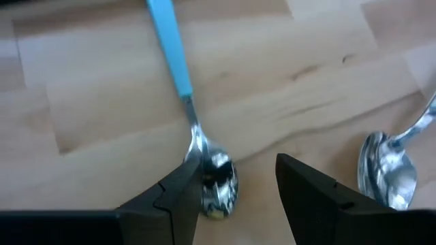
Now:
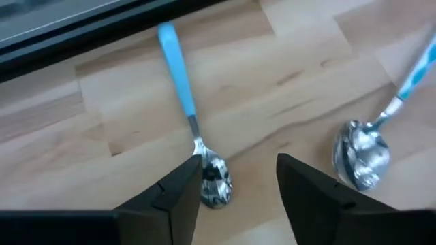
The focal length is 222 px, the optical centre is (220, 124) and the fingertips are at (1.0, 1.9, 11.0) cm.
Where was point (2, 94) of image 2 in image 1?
out of view
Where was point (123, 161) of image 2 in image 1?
[80, 161]
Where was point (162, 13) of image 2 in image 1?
out of view
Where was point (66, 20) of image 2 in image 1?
out of view
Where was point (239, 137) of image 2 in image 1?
[241, 139]
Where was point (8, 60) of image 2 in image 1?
out of view
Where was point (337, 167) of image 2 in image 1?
[365, 189]
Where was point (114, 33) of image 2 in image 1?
out of view
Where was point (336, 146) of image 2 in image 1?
[362, 164]
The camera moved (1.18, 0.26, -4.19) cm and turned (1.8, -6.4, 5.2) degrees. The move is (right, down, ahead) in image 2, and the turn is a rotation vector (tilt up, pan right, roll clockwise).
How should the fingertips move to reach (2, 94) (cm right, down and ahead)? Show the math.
Match in image 1: out of view, so can't triangulate
Depth by eye ≈ 18.3 cm
Right of the camera ≈ -18.2 cm
Down from the camera ≈ -2.5 cm
Offset = (right, down, depth) - fingertips = (-18.2, -2.5, 18.3) - (1.0, 1.9, 11.0) = (-19.2, -4.4, 7.3) cm
Would the fingertips close on that exact spot? no
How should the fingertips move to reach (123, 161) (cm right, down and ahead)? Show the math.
Match in image 1: (80, 161)
Lens distortion: small
Without the rotation = (80, 161) rotated by (-1.8, 6.4, -5.2) degrees = (116, 177)
Parallax in y = 177 - 161 = 16 px
Pixels from centre = 177 - 124 = 53 px
Depth = (focal length * move down - pixels from centre * move ahead) / parallax = (222 * 0.26 - 53 * (-4.19)) / 16 = (57.72 - (-222.07)) / 16 = 279.79 / 16 = 17.5 cm
Right of the camera = (x - centre x) * depth / focal length = (123 - 220) * 17.5 / 222 = -7.6 cm
Down from the camera = (y - centre y) * depth / focal length = (161 - 124) * 17.5 / 222 = 2.9 cm
Offset = (right, down, depth) - fingertips = (-7.6, 2.9, 17.5) - (1.0, 1.9, 11.0) = (-8.6, 1.0, 6.5) cm
Would the fingertips close on that exact spot? no
